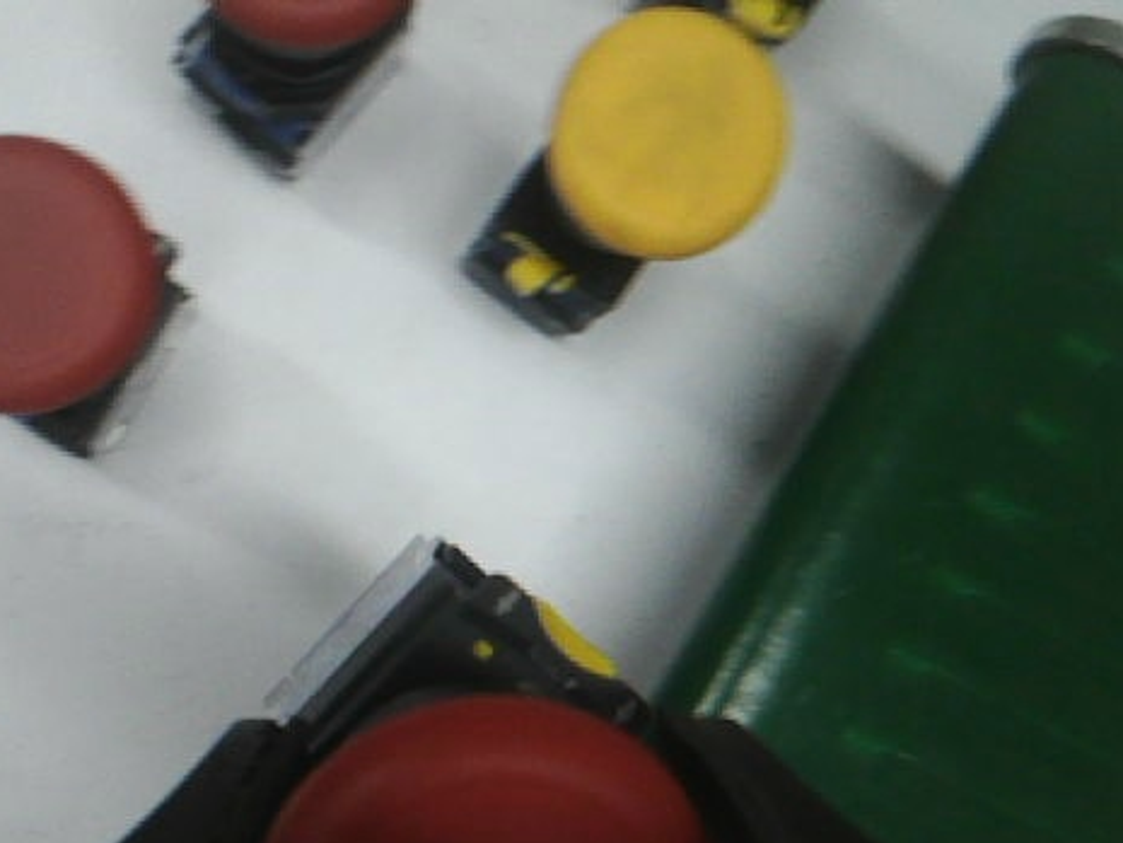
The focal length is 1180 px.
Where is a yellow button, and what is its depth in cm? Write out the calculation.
Position in the image: (670, 119)
Edges: (560, 106), (780, 161)
Size in pixels = √((780 - 560)² + (161 - 106)²) = 227 px
Actual size ≈ 3.6 cm
Distance = focal length · actual size / size in pixels = 1180 · 3.6 / 227 = 18.7 cm
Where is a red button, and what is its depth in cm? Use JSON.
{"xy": [15, 254], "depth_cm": 16.4}
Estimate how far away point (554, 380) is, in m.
0.253
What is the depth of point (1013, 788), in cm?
19.7
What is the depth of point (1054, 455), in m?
0.198
